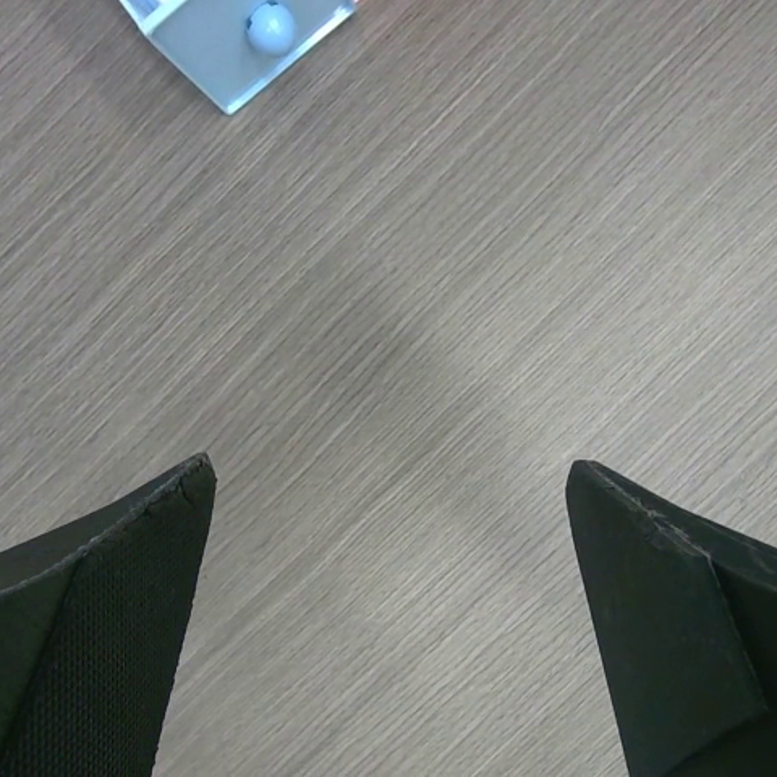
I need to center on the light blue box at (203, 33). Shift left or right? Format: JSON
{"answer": "left"}
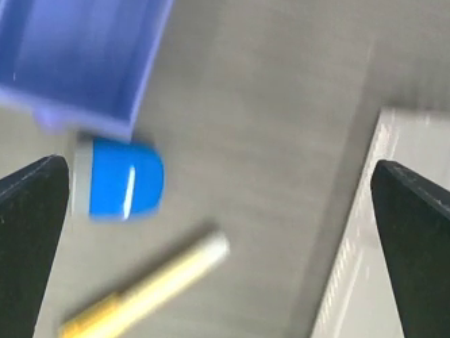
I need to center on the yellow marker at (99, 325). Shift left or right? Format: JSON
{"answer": "left"}
